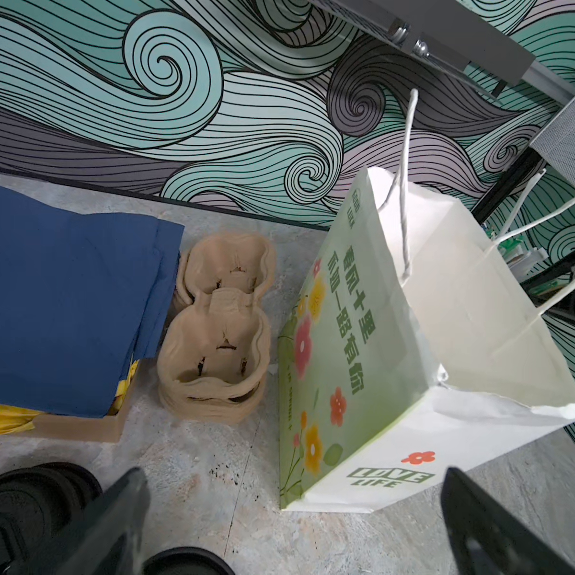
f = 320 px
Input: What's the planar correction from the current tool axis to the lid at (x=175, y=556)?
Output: About 71 mm to the left and 131 mm down.
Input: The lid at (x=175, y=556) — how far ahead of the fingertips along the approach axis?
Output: Approx. 48 mm.
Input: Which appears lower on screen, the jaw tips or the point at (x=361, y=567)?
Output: The point at (x=361, y=567) is lower in the frame.
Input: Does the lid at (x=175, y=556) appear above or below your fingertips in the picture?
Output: The lid at (x=175, y=556) appears below the fingertips in the picture.
